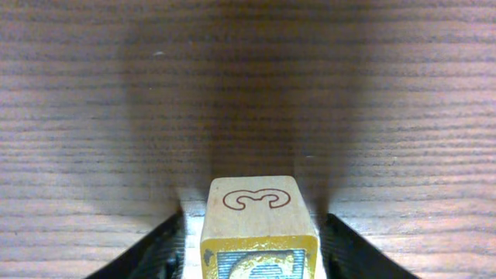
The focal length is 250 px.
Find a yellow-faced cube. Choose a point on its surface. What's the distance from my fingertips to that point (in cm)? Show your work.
Where the fingertips would meet: pixel (247, 229), depth ~ 9.5 cm
Yellow-faced cube: pixel (259, 244), depth ~ 6.2 cm
Forward = object depth - fingertip depth = 6.2 - 9.5 = -3.3 cm
Right of the fingertips ~ 0.3 cm
Down from the fingertips ~ -0.8 cm
Distance = sqrt(forward**2 + right**2 + down**2) = sqrt((-3.3)**2 + 0.3**2 + (-0.8)**2) = 3.4 cm
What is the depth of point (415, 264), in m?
0.11
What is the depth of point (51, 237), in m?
0.10
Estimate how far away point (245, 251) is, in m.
0.06
